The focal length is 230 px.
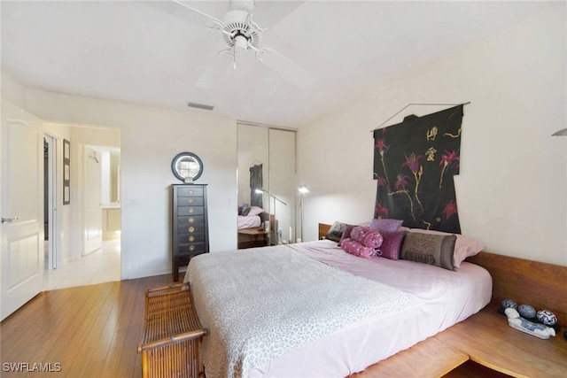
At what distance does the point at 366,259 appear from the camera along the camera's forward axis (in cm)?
225

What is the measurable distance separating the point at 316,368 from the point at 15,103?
13.2ft

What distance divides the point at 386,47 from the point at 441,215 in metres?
1.70

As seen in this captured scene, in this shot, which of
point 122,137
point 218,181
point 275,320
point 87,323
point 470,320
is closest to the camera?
point 275,320

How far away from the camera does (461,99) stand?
2217 millimetres

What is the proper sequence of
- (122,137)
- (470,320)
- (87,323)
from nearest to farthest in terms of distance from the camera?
(470,320), (87,323), (122,137)

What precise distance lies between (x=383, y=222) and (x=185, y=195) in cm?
274

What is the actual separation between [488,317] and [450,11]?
7.64 feet

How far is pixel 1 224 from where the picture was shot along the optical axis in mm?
2246

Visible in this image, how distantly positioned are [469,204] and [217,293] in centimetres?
231

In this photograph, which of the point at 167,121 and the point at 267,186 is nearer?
the point at 167,121

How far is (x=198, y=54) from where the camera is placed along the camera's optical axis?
221cm

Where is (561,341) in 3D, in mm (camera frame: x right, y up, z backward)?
(1804, -990, -1515)

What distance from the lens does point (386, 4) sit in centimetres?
164

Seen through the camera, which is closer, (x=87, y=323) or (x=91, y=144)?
(x=87, y=323)

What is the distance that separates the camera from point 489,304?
6.50 feet

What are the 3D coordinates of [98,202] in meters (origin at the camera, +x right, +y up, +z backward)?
(-4.07, -0.29, -5.14)

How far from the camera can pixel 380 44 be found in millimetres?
2074

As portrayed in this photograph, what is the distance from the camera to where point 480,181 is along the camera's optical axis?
6.86ft

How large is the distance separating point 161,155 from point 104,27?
2.02 metres

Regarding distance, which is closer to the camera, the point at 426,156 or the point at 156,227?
the point at 426,156

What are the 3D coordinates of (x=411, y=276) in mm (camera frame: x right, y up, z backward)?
(971, -665, -1769)

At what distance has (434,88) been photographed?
2422 millimetres
